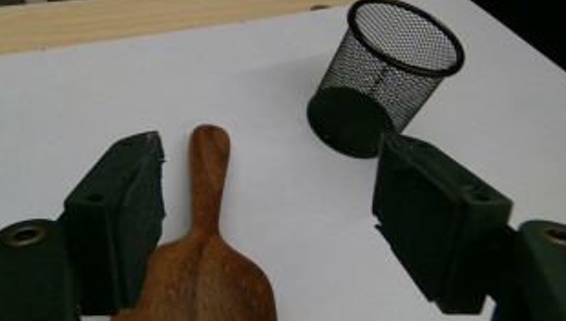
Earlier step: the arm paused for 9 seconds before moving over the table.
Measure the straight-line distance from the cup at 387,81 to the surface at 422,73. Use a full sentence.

A string stretched from the cup at 387,81 to the surface at 422,73 would measure 0.9 inches.

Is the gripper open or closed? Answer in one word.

Open

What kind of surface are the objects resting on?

They are resting on a plain white surface.

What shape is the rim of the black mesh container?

Round, like a ring

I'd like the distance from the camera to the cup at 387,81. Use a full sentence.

The camera depth at the cup at 387,81 is 11.2 inches.

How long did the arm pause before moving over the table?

9 seconds

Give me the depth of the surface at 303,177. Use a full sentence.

The camera depth at the surface at 303,177 is 12.4 inches.

